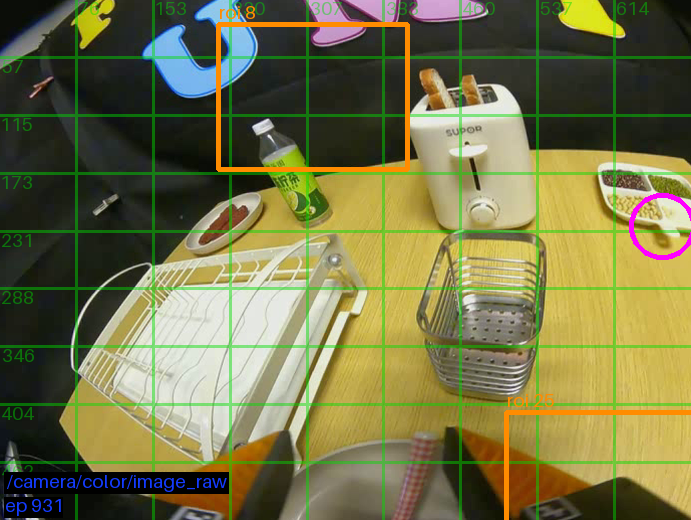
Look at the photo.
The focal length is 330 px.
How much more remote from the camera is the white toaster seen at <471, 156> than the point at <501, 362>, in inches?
4.1 inches
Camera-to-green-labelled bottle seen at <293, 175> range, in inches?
18.6 inches
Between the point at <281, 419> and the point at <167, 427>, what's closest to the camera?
the point at <281, 419>
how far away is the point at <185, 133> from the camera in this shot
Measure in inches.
29.9 inches
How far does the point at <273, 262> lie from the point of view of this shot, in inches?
9.7 inches
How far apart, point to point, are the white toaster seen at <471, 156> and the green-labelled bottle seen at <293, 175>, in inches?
10.8 inches
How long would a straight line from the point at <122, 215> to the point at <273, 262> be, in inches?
42.0 inches
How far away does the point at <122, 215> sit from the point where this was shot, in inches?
38.4 inches
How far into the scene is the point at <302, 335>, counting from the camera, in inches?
13.0 inches
